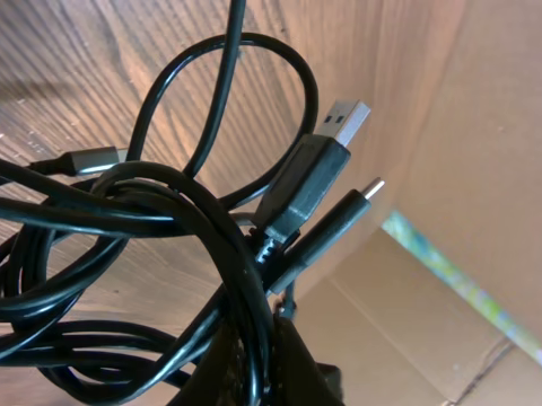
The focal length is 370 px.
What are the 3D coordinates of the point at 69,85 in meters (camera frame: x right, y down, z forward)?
(-0.108, -0.063, 0.193)

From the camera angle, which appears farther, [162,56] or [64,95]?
[162,56]

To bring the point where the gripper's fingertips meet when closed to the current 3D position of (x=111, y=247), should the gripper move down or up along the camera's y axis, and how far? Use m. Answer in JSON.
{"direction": "up", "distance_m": 0.020}

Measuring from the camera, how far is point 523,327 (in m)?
0.873

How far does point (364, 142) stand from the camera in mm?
531

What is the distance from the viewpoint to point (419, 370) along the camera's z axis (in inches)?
35.48

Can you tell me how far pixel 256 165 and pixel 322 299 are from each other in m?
0.719

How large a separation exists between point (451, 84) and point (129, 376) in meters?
0.591

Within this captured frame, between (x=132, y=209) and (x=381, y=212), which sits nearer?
(x=132, y=209)

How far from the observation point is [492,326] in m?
0.919

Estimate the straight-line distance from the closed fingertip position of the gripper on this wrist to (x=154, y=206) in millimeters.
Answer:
43

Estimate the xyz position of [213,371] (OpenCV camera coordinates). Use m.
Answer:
(-0.010, 0.029, 0.063)

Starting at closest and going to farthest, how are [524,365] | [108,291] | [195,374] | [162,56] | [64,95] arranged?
[195,374] < [64,95] < [162,56] < [108,291] < [524,365]

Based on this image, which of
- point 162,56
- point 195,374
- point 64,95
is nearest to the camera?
point 195,374

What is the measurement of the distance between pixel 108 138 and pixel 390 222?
0.947 meters

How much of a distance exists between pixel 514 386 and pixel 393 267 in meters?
0.373

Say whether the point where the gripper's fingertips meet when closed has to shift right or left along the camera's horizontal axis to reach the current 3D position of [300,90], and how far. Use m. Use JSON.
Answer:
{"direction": "right", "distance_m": 0.030}

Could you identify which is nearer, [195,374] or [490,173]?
[195,374]

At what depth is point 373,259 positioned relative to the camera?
1.036m

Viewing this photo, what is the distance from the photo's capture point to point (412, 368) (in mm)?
906

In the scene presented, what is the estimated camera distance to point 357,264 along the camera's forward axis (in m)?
1.036

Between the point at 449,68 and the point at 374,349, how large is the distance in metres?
0.699

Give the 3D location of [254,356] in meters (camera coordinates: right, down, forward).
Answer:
(-0.004, 0.035, 0.083)

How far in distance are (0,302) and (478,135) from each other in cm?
64.2

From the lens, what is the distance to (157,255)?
37.1cm

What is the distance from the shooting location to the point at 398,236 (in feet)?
3.444

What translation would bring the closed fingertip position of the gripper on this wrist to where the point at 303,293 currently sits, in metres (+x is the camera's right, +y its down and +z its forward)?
(0.090, 0.214, 0.906)
